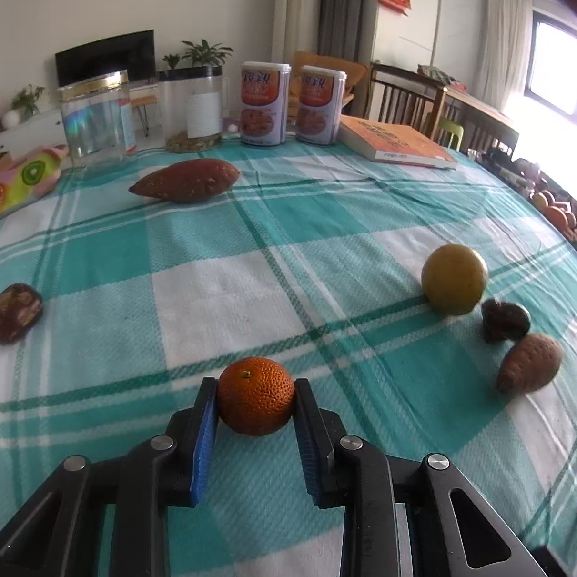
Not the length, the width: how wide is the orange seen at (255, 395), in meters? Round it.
0.03 meters.
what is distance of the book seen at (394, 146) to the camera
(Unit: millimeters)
353 millimeters.
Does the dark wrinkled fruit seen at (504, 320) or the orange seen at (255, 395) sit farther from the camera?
The dark wrinkled fruit.
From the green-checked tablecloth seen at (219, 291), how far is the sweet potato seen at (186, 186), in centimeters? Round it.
11 centimeters.
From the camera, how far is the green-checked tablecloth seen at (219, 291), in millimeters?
180 millimeters.
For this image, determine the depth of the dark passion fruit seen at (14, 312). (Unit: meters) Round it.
0.14 meters.
